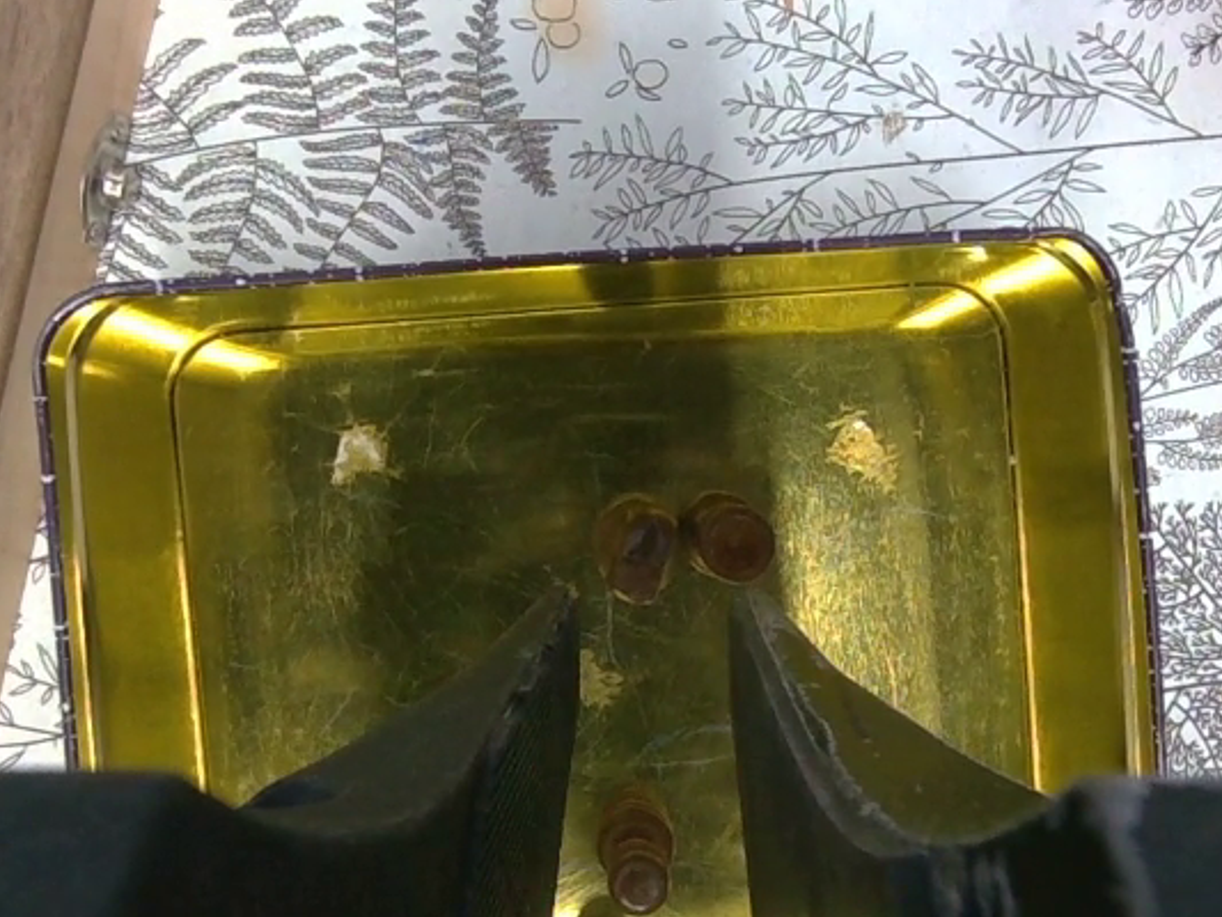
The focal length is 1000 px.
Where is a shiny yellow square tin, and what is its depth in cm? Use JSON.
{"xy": [349, 445], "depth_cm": 19.9}
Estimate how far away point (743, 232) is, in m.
0.21
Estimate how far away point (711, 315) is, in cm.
20.0
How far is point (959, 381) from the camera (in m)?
0.21
